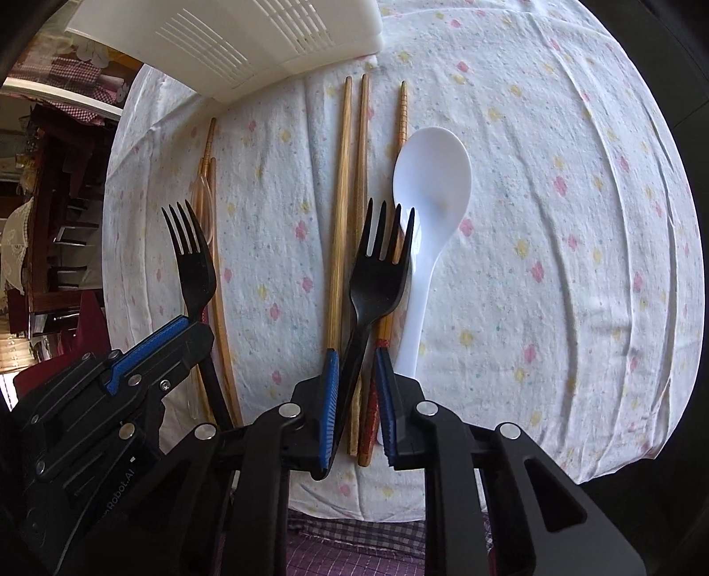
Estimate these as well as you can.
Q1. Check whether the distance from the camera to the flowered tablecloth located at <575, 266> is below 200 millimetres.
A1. yes

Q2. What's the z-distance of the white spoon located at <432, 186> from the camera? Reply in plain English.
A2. I'd estimate 126 millimetres.

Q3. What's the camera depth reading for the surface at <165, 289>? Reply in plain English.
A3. Estimated at 190 millimetres.

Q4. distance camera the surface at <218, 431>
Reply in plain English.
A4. It's about 68 millimetres away.

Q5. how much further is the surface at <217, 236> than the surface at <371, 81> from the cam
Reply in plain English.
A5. That's about 39 millimetres.

